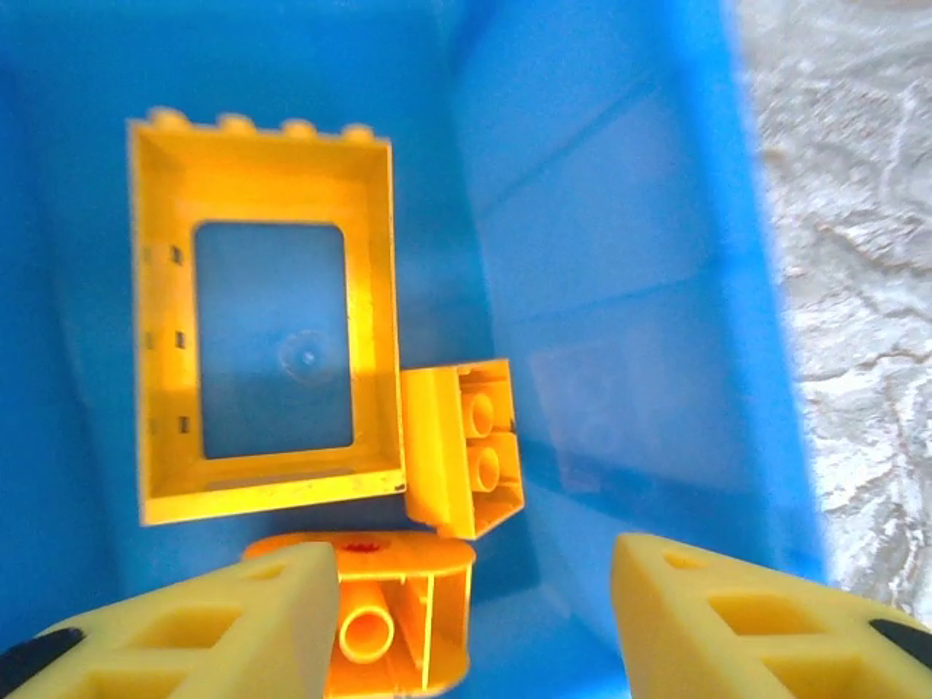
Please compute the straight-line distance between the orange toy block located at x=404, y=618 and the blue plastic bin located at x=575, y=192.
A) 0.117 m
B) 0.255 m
A
